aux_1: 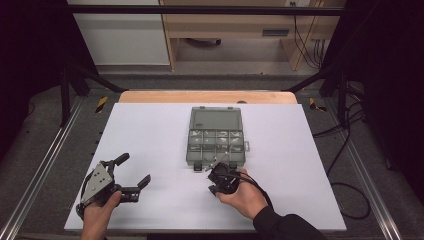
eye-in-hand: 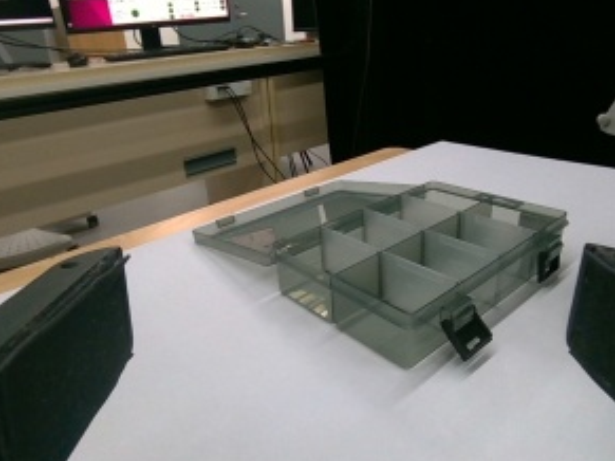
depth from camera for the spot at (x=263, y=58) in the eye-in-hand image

1423mm

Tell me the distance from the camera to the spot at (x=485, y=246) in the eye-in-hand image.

366mm

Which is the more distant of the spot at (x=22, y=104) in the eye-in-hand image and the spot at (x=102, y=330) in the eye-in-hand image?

The spot at (x=22, y=104) in the eye-in-hand image

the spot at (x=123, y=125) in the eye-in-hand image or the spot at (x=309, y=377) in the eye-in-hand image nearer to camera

The spot at (x=309, y=377) in the eye-in-hand image

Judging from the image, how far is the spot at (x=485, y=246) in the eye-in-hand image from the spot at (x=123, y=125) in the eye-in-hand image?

1256mm

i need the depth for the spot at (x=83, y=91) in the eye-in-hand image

1114mm

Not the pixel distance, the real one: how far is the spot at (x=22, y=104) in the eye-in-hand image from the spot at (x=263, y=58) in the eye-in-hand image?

690mm

